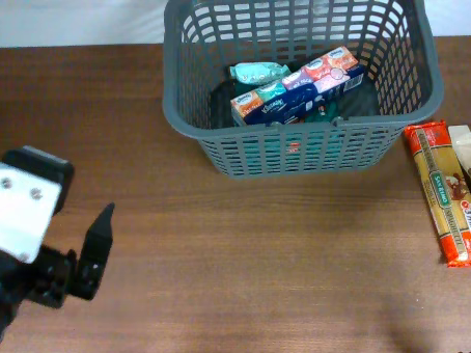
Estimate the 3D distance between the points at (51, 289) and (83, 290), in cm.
3.3
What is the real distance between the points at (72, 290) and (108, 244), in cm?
6.6
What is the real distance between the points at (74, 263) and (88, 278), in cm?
3.4
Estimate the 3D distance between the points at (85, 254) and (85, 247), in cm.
0.8
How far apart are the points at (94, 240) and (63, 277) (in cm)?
3.5
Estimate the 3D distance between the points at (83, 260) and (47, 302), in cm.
4.7
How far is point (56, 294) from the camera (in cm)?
37.5
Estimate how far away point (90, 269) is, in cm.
38.4
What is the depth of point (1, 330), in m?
0.323
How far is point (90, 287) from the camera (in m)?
0.398
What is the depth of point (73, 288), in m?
0.401
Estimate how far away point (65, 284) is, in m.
0.366
